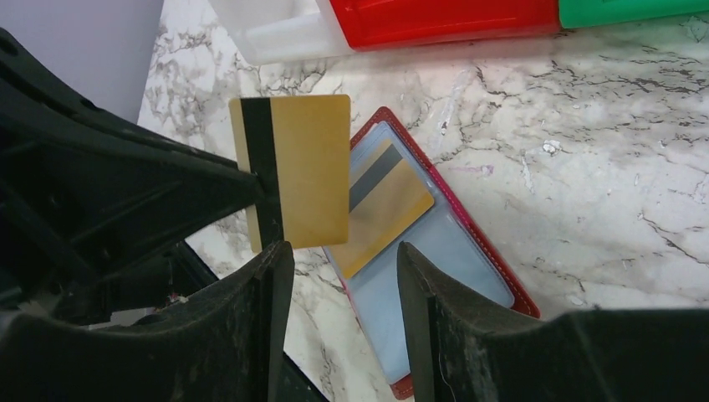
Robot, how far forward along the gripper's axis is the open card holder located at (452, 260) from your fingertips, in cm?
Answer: 2.2
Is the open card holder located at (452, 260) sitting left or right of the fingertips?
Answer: right
